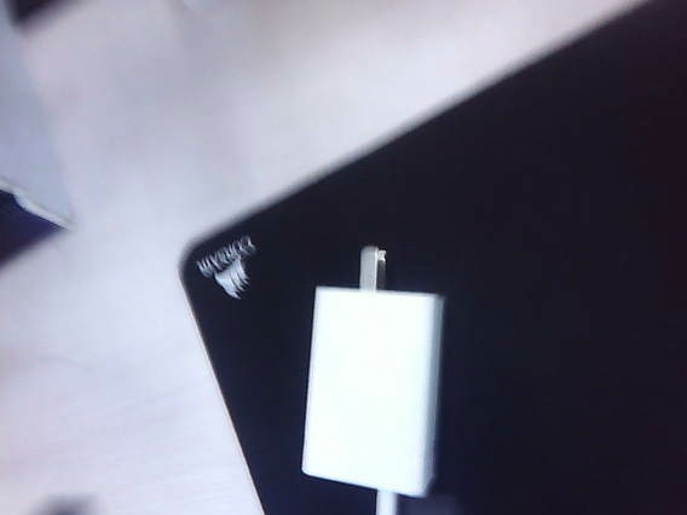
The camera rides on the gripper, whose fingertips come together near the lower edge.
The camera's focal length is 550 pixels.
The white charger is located 10.8 centimeters from the end effector's fingertips.
